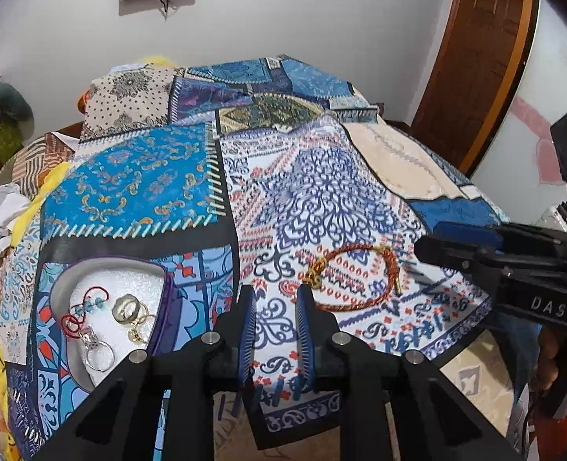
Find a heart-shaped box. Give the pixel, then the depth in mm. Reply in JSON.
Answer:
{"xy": [158, 293], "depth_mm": 136}

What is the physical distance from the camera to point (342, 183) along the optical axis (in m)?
0.20

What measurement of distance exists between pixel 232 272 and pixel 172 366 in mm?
112

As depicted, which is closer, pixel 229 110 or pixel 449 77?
pixel 229 110

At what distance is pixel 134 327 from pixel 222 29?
57.39 inches

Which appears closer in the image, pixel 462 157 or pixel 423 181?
pixel 423 181

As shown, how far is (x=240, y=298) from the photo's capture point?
0.358ft

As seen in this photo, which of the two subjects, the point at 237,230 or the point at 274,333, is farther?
the point at 237,230

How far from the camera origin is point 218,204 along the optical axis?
0.23 m

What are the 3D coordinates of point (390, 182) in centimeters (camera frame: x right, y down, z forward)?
(11.9, -5.3, 24.5)

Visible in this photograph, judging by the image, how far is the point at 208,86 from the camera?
1.688 ft

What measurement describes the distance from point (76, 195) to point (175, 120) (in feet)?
1.11

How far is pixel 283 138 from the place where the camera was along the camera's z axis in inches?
11.47

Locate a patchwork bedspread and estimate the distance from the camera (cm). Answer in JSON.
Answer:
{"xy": [182, 183], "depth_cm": 23.3}

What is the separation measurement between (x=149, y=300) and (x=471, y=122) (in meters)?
2.00

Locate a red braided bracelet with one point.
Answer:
(359,277)

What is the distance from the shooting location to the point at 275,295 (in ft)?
0.45

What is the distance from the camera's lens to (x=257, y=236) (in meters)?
0.18

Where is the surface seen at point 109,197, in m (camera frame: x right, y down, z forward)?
(-0.185, -0.035, 0.206)

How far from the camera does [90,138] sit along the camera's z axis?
1.231 feet
